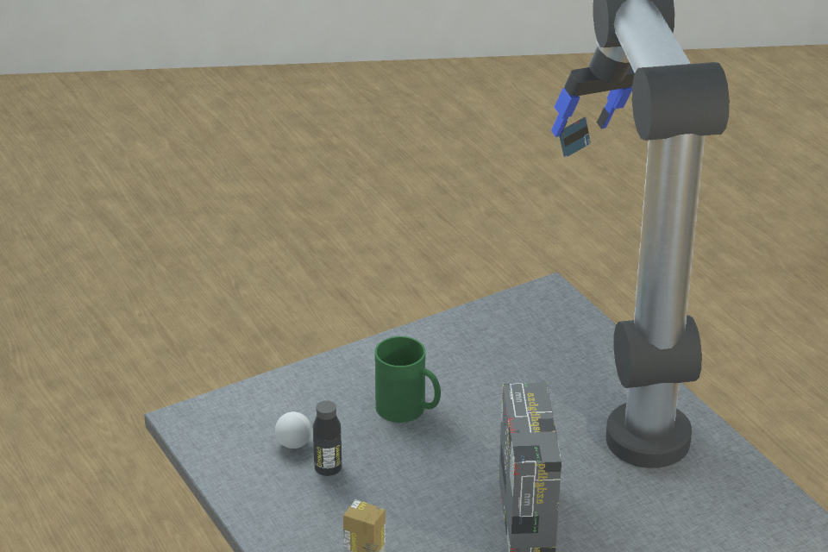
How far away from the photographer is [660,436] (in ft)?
8.94

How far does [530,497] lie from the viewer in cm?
249.4

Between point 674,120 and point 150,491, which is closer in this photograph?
point 674,120

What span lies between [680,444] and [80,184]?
237.1cm

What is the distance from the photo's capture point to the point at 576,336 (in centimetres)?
300.1

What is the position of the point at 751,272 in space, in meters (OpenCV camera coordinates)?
(0.824, -0.009, 4.337)

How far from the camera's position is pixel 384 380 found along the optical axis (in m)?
2.78

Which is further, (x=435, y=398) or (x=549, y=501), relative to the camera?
(x=435, y=398)

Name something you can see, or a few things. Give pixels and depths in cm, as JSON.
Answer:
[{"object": "mug", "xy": [402, 379], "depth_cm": 276.5}, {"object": "bottle", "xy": [327, 440], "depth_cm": 267.0}]

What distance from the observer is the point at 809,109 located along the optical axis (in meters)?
4.99

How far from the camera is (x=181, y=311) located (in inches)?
165.15

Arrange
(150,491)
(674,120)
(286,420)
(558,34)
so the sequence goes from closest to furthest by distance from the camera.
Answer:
1. (674,120)
2. (286,420)
3. (150,491)
4. (558,34)

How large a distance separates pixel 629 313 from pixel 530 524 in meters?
1.73

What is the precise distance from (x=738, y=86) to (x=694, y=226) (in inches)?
104.50

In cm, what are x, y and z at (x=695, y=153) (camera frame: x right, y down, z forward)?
(38.9, -17.0, 245.5)

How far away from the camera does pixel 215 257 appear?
14.370ft

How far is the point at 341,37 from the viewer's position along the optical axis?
16.933ft

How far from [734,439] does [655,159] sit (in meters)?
0.55
